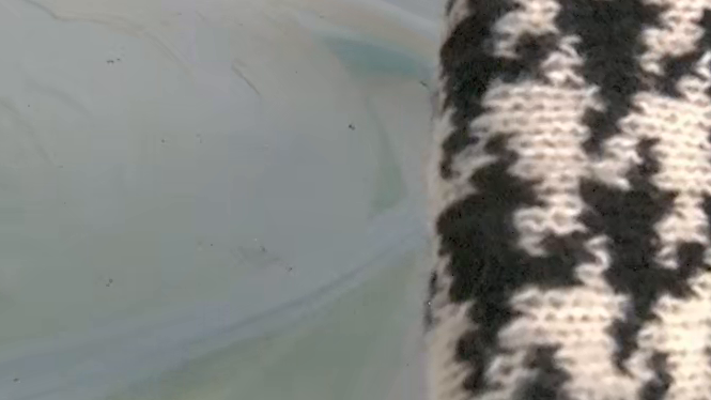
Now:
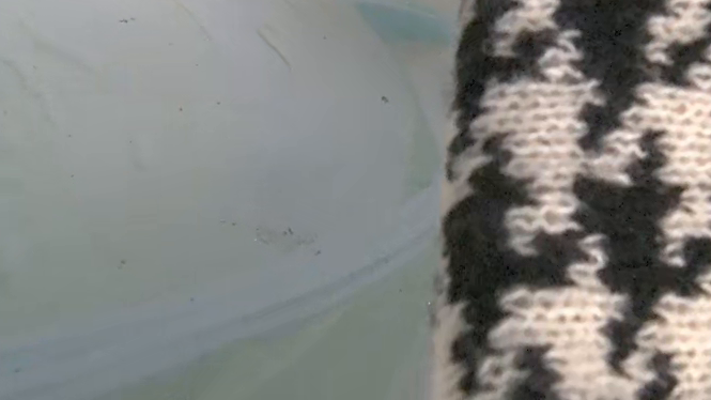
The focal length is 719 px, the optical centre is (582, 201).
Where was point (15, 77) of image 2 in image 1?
[12, 115]
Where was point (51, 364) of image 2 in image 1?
[47, 373]
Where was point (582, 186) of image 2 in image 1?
moved
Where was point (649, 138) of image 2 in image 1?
moved
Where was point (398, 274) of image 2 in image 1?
[364, 287]
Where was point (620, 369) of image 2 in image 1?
moved
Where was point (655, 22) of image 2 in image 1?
moved
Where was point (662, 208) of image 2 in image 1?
moved
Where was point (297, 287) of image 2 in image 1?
[270, 301]
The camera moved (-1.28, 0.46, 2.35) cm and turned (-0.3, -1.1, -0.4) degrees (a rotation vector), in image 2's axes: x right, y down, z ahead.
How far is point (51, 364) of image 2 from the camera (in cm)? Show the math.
Same point in image 1: (47, 373)
Lens distortion: small, but non-square pixels can throw off triangulation
Depth ≈ 17.1 cm
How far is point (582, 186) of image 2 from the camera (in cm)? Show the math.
Same point in image 1: it moved, so can't triangulate
Depth ≈ 10.1 cm
